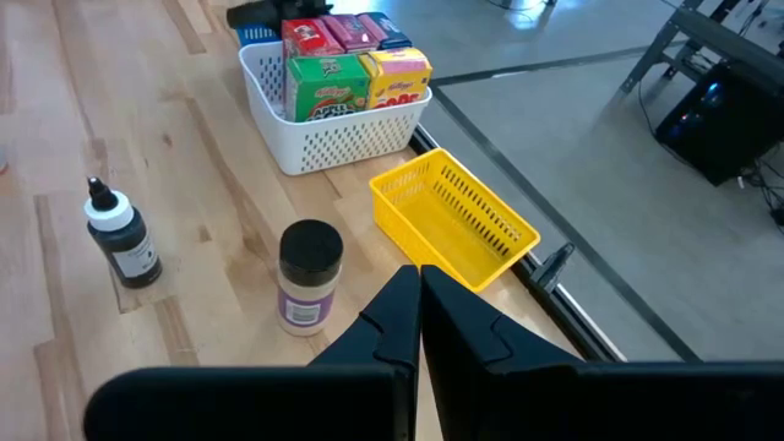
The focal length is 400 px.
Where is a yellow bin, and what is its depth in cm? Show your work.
Location: (458, 232)
Opposite edges: (390, 171), (502, 271)
Size in pixels = sqrt((502 - 390)**2 + (271 - 171)**2) = 150 px
Real size ~ 16.2 cm
Distance = focal length * real size / size in pixels = 400 * 16.2 / 150 = 43.2 cm
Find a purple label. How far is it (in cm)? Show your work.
Location: (303, 312)
Opposite edges: (280, 307), (330, 309)
Size in pixels = sqrt((330 - 280)**2 + (309 - 307)**2) = 50 px
Real size ~ 4.0 cm
Distance = focal length * real size / size in pixels = 400 * 4.0 / 50 = 32.0 cm
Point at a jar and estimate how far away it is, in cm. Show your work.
Location: (311, 244)
Opposite edges: (277, 275), (337, 280)
Size in pixels = sqrt((337 - 277)**2 + (280 - 275)**2) = 60 px
Real size ~ 4.3 cm
Distance = focal length * real size / size in pixels = 400 * 4.3 / 60 = 28.7 cm
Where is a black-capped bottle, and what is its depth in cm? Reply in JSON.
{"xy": [115, 222], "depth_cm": 27.9}
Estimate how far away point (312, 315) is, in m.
0.32
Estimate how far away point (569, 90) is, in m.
2.48
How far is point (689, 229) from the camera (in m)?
1.88
